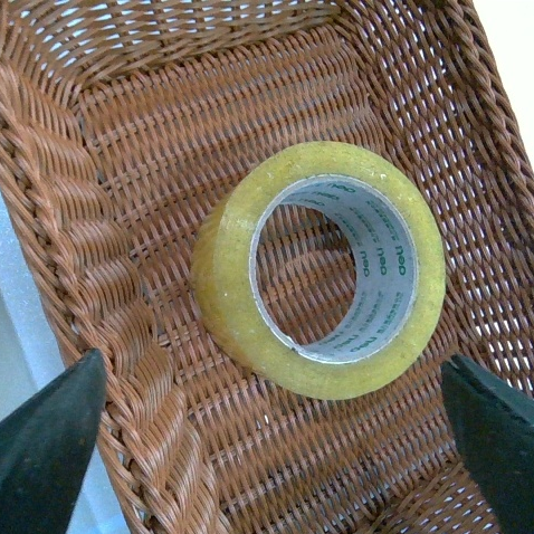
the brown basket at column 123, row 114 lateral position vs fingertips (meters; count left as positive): 0.063
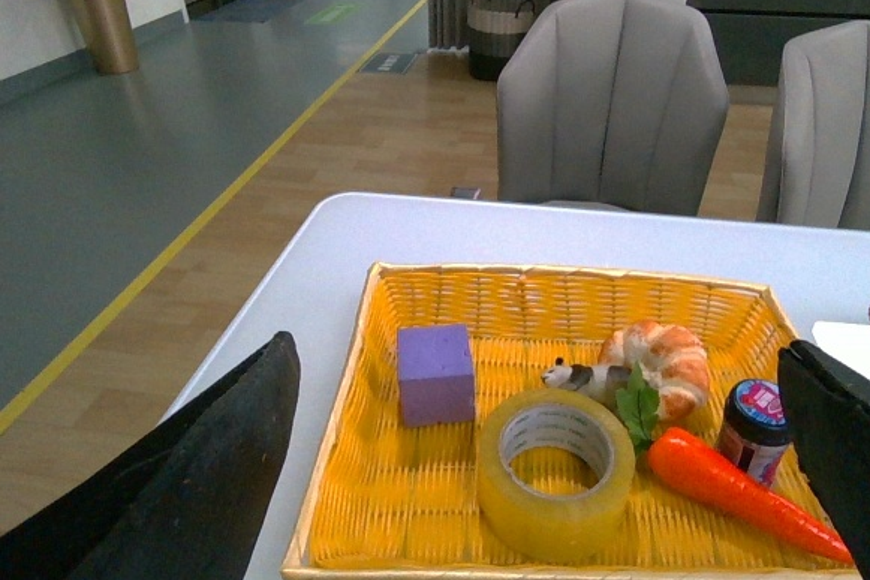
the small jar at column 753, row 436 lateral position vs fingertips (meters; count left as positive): -0.181
